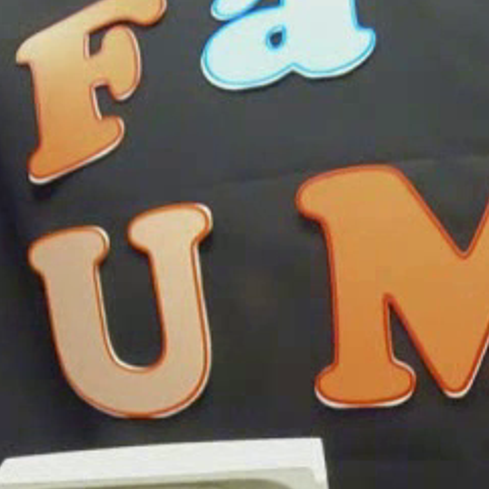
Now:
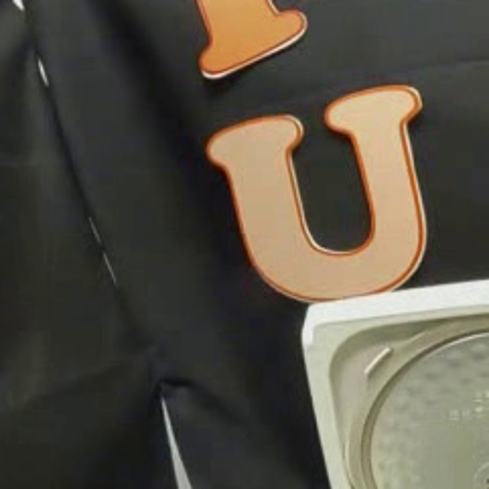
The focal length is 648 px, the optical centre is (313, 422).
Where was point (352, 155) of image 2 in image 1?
[148, 273]
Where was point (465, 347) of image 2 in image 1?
out of view
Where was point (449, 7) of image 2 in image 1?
[256, 116]
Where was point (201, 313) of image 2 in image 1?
[16, 415]
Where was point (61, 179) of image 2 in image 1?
out of view
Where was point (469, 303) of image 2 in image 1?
[130, 474]
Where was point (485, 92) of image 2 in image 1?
[277, 211]
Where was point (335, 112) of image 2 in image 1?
[136, 228]
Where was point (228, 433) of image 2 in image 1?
out of view
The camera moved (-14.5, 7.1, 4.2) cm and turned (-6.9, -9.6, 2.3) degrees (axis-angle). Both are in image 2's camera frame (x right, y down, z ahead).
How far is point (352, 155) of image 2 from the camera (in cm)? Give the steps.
In image 1: (148, 273)
Lens distortion: too large to triangulate
Depth ≈ 81.0 cm
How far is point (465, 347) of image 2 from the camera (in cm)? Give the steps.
In image 1: out of view, so can't triangulate
Depth ≈ 39.7 cm
